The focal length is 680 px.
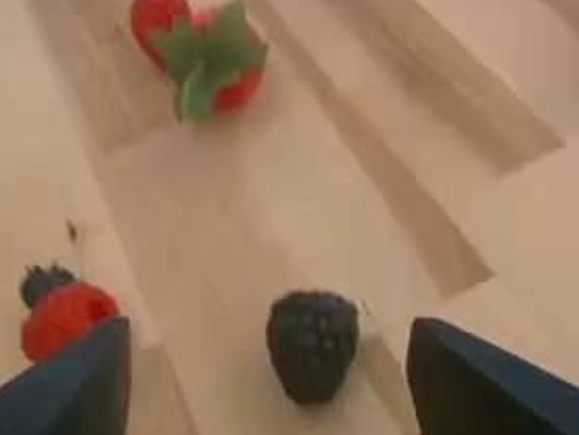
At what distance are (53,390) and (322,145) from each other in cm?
15.4

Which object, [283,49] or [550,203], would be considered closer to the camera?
[550,203]

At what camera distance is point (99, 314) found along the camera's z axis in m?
0.177

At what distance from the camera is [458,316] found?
0.180 meters

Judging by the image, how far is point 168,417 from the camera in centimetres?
17.2

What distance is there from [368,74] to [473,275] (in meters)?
0.082

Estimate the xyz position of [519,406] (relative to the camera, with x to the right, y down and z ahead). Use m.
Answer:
(0.025, 0.021, 0.078)

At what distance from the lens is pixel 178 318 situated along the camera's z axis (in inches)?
7.40

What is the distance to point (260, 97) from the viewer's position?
0.765ft

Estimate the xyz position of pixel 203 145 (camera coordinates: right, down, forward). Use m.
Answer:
(-0.029, -0.024, 0.223)

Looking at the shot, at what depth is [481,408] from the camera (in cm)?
8.6

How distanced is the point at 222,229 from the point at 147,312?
0.034 metres

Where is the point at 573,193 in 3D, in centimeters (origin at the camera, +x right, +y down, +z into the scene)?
(7.9, -0.7, 19.8)

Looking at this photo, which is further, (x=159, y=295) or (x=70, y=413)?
(x=159, y=295)

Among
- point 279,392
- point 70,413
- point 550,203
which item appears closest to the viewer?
point 70,413

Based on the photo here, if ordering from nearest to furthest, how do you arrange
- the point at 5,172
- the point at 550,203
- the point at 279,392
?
the point at 279,392, the point at 550,203, the point at 5,172

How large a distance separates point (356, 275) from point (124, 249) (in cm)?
7.0

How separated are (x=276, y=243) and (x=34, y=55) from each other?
0.136m

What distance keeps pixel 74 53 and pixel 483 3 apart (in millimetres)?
152

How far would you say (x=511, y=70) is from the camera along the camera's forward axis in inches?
8.94

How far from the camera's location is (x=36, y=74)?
25.4 cm

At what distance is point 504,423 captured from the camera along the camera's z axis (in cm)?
8.1
